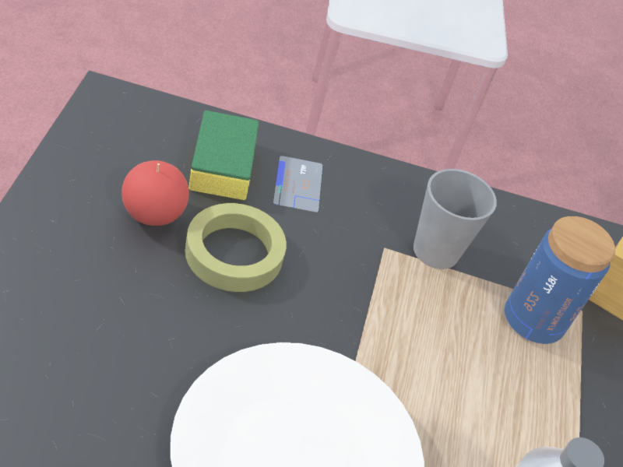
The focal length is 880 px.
- the sponge at (x=223, y=155) camera depth (centimetres): 101.2
- the card at (x=298, y=184) distance from lens (centimetres): 105.9
- greater camera distance (pixel (x=127, y=95), the jar at (x=559, y=279)): pixel (x=127, y=95)
- sensor-to-pixel (x=222, y=142) distance (centimetres): 102.6
- farther one between the cup at (x=447, y=228) and pixel (x=617, y=231): pixel (x=617, y=231)
